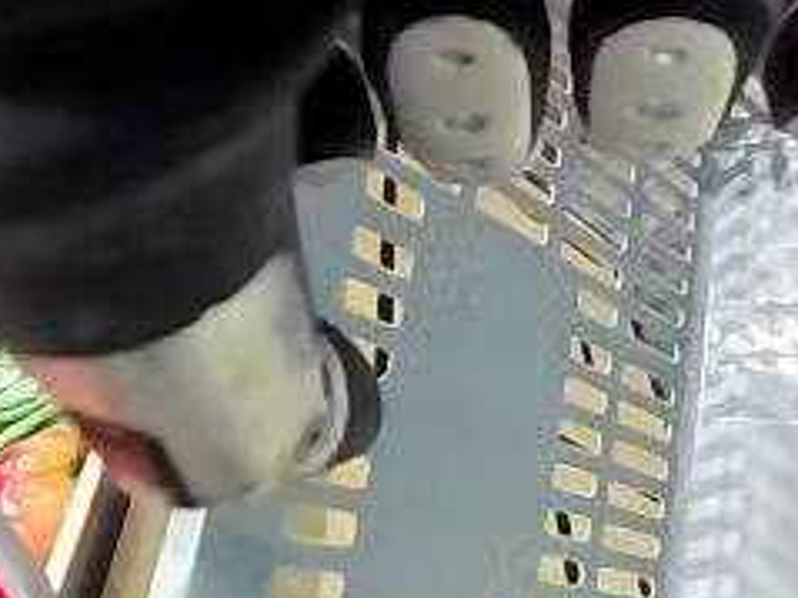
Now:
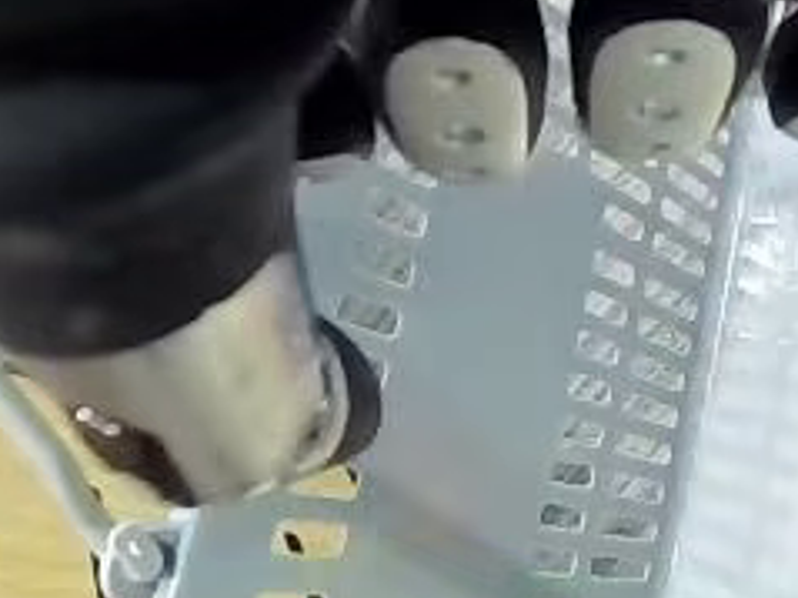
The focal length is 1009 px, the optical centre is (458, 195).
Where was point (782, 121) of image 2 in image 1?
on the gripper
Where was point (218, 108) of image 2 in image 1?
on the gripper
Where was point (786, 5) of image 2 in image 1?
on the gripper
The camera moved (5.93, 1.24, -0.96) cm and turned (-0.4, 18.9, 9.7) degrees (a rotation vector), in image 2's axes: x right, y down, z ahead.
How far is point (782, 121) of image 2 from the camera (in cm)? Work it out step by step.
In image 1: it moves with the camera, so can't triangulate
Depth ≈ 11.4 cm
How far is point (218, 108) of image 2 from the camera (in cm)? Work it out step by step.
In image 1: it moves with the camera, so can't triangulate
Depth ≈ 6.7 cm
